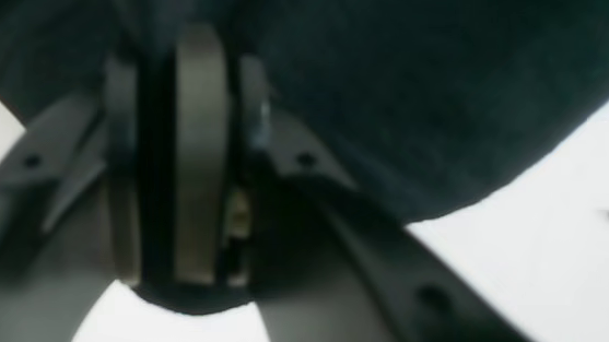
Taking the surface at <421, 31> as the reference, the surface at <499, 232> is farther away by 3 cm.
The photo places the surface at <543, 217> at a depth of 18 cm.
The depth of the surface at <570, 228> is 18 cm.
